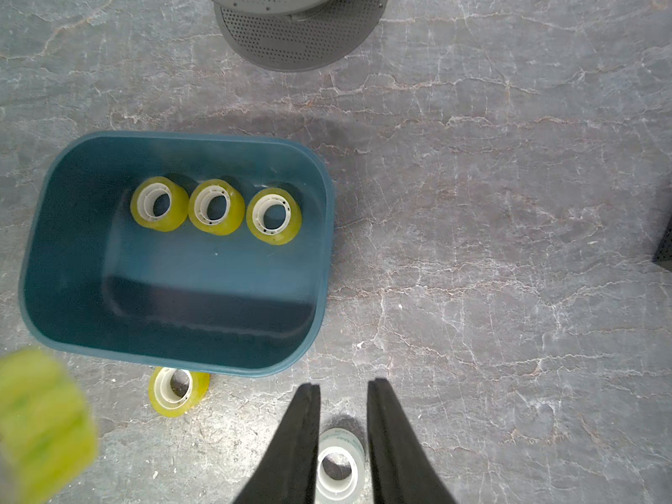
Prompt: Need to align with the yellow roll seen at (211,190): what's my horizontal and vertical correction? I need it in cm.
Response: 12.9 cm to the left, 1.1 cm up.

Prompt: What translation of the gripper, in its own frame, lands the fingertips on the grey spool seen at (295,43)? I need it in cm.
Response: 5.5 cm to the left, 13.3 cm up, 29.6 cm forward.

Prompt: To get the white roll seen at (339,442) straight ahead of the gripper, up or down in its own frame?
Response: Down.

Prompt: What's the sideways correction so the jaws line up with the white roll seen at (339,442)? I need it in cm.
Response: 0.4 cm to the left.

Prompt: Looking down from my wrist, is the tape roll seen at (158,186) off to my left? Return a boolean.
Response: True

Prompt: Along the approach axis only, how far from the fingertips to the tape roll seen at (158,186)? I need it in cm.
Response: About 20.7 cm.

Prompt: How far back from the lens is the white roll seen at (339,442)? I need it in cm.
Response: About 22.6 cm.

